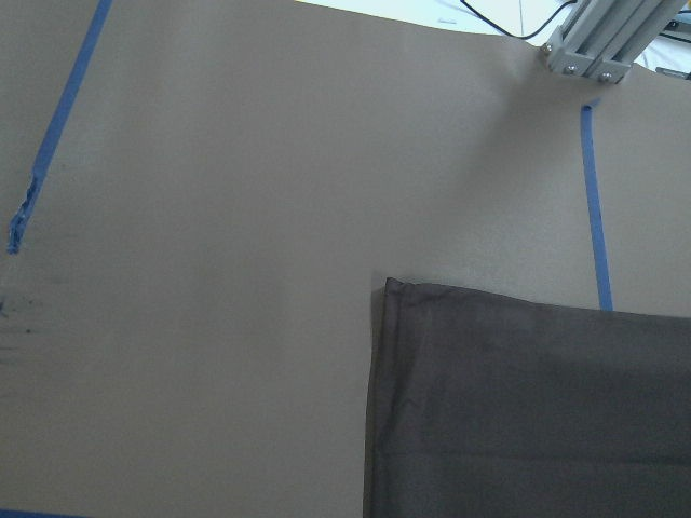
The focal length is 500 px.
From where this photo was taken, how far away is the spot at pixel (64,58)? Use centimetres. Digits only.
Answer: 36.9
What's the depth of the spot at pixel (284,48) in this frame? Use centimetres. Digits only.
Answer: 40.5
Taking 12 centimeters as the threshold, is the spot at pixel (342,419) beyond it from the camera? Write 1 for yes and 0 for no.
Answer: 1
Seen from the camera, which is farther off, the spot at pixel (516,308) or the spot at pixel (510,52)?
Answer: spot at pixel (510,52)
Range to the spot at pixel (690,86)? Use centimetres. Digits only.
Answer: 46.2
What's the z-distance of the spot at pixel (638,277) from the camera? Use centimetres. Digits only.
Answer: 37.5
